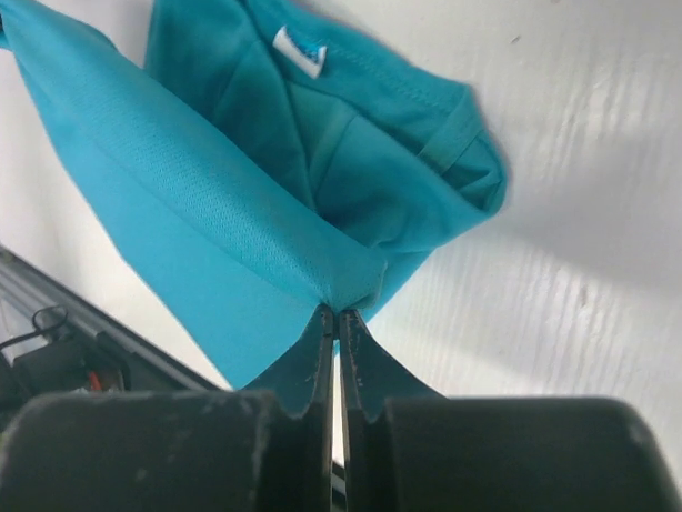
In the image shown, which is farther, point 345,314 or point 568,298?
point 568,298

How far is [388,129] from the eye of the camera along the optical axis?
0.666ft

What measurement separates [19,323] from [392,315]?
0.690 metres

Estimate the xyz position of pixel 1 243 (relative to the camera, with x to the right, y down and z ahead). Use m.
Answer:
(-0.532, -0.019, 0.673)

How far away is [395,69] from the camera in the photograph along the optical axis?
19.4cm

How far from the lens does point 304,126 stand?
0.227 metres

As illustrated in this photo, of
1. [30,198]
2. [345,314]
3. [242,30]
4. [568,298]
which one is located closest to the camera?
[345,314]

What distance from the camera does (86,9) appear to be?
33.8 cm

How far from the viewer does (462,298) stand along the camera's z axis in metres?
0.208

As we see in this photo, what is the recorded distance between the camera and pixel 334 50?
208 mm

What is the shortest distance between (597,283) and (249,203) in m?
0.139

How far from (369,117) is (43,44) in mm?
145

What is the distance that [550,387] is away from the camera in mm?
192

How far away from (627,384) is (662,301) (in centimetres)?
3.8

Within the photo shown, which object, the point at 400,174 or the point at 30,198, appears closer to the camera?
the point at 400,174

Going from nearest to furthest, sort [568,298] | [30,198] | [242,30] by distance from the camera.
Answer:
[568,298] < [242,30] < [30,198]

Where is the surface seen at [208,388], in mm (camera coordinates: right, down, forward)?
(-116, 115, 374)

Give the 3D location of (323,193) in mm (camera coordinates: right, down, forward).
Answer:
(-9, -32, 228)

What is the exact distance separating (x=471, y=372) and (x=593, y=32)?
6.01 inches

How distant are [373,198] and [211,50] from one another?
0.135 m

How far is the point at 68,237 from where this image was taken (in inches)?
18.40

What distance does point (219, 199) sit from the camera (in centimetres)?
16.5
